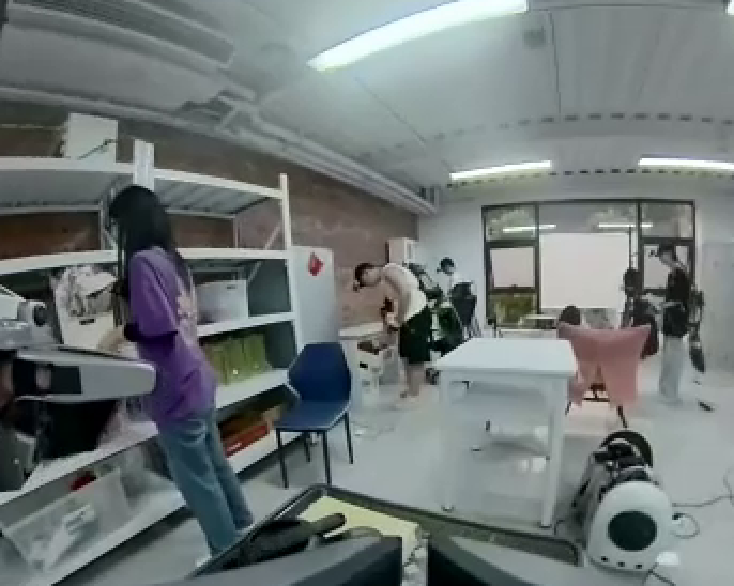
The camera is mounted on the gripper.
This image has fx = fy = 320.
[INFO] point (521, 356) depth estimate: 1.37 m
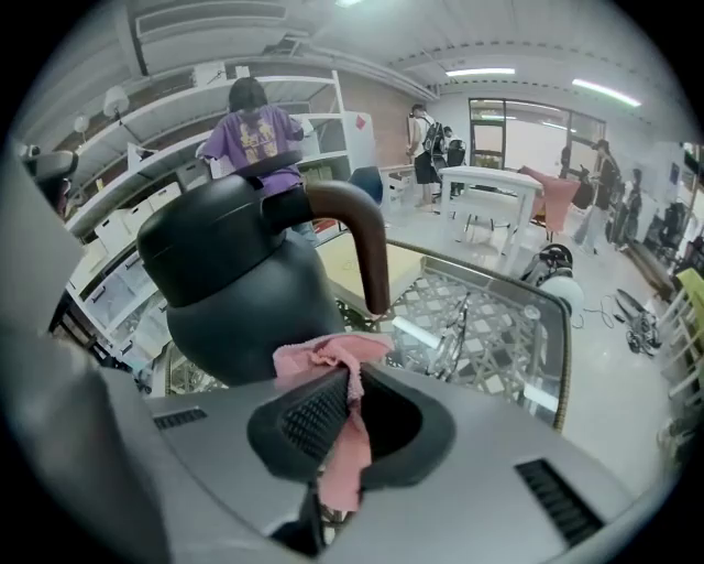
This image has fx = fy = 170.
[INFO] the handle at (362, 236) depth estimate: 0.10 m
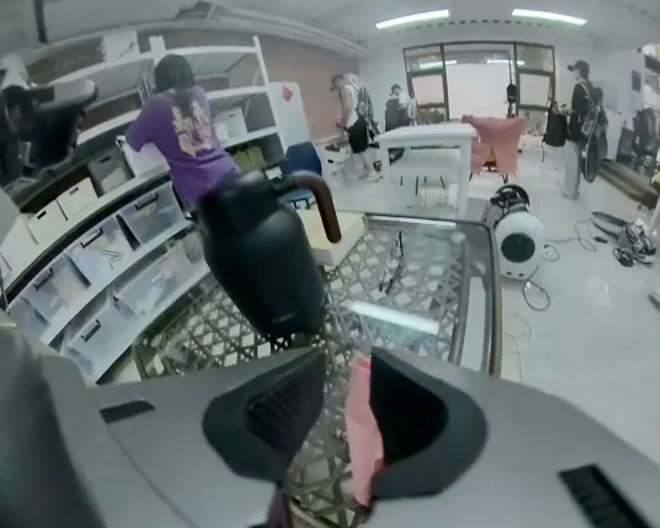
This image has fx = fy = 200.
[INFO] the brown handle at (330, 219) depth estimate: 0.27 m
